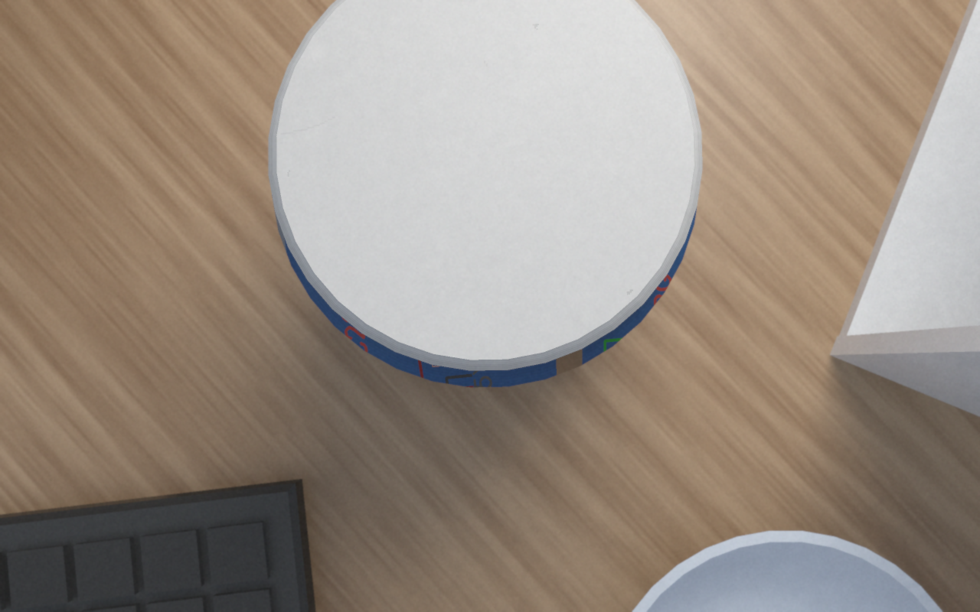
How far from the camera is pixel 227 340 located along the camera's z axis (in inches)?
11.24

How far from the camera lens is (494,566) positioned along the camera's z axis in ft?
0.923

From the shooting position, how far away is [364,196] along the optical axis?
17.3cm

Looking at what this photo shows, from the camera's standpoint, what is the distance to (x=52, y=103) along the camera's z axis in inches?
11.41

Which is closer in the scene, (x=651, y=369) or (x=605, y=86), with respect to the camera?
(x=605, y=86)

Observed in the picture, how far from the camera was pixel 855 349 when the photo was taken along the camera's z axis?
26.7 centimetres

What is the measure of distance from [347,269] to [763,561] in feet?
0.537

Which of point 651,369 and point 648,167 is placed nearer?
point 648,167

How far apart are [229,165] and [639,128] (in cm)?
15.9

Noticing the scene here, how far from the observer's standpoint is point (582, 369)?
28.5 centimetres

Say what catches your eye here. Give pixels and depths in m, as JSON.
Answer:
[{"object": "jar", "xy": [485, 180], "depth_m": 0.173}]

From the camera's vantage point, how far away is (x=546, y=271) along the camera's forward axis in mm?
172

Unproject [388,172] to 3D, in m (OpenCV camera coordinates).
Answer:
(-0.019, -0.025, 0.173)

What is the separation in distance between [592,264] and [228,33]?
0.175 meters

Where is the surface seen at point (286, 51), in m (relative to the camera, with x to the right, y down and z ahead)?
(-0.064, -0.080, 0.291)

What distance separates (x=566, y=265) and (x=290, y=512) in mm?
138

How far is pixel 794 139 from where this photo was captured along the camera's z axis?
0.290 metres
